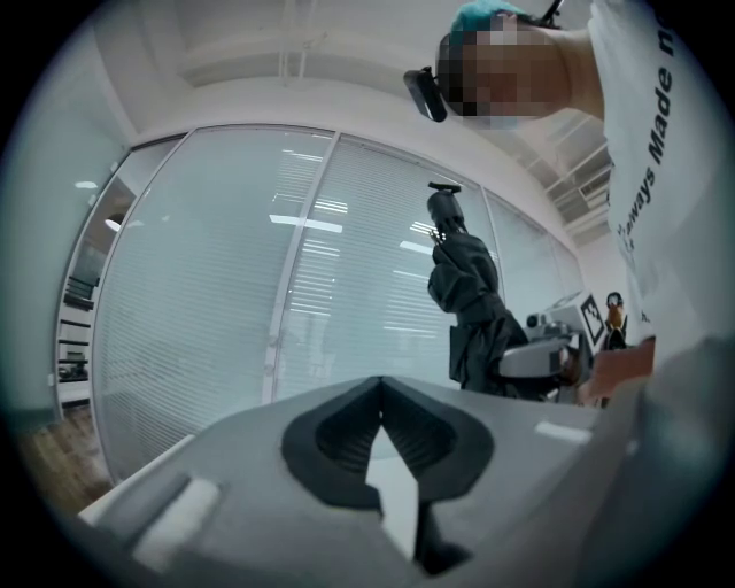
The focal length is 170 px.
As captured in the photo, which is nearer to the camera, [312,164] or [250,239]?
[250,239]

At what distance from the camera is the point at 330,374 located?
0.552 meters

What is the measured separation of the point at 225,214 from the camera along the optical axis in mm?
572

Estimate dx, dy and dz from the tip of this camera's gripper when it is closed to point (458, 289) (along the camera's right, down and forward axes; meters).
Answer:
(0.085, -0.058, 0.061)

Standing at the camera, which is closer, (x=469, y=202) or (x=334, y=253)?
(x=334, y=253)

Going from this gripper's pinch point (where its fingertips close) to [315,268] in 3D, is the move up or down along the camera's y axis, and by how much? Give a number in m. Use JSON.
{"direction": "up", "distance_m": 0.151}

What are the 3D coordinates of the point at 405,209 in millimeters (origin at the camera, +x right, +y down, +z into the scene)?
(179, -433, 823)

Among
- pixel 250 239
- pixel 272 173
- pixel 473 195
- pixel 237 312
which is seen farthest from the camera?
pixel 473 195

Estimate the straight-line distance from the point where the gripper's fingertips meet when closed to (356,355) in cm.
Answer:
51.3

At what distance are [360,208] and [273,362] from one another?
71.8 centimetres

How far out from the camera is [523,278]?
987mm

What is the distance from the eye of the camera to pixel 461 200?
987 mm

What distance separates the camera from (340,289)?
63.4cm

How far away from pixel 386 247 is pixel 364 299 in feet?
0.831

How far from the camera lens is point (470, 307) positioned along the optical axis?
0.165 m

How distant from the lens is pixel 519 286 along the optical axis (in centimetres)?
95.1

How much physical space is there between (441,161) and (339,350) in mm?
1412

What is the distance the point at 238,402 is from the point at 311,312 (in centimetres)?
40.7

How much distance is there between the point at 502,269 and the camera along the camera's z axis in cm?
92.5

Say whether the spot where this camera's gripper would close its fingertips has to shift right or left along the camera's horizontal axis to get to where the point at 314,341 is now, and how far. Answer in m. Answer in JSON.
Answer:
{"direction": "left", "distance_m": 0.201}

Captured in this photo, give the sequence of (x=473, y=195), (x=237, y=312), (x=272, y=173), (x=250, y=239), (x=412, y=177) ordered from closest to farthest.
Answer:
1. (x=237, y=312)
2. (x=250, y=239)
3. (x=272, y=173)
4. (x=412, y=177)
5. (x=473, y=195)

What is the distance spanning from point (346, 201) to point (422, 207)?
1.347 feet

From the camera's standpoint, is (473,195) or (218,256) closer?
(218,256)

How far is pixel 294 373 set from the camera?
52.1cm

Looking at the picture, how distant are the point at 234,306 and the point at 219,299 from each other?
0.222ft

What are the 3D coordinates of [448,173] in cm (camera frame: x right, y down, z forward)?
(55.8, -86.6, 103.8)

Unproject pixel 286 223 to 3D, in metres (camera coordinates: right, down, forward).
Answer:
(-0.341, -0.288, 0.634)
